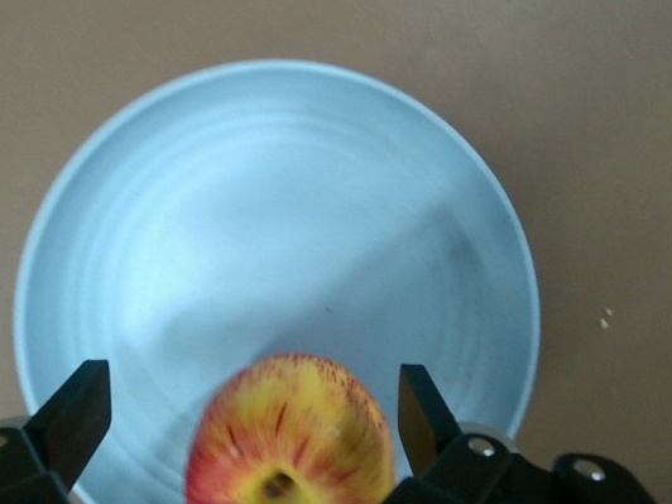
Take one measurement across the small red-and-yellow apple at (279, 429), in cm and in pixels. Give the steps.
Actual span ≈ 6.4 cm
Edges: (197, 429), (388, 429)
Apparent span = 388 - 197 = 191 px
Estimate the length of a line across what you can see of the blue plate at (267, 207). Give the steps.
Actual span ≈ 19.3 cm
Edges: (16, 323), (517, 218)
Apparent span = √((517 - 16)² + (323 - 218)²) = 512 px
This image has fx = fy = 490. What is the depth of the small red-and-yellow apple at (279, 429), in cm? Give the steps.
Depth = focal length · actual span / apparent span = 490 · 6.4 / 191 = 16.4 cm
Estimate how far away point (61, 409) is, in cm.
12.0
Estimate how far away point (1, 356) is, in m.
0.211
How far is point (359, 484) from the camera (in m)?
0.148
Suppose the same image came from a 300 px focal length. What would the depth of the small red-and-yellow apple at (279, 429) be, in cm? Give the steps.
Depth = focal length · actual span / apparent span = 300 · 6.4 / 191 = 10.1 cm
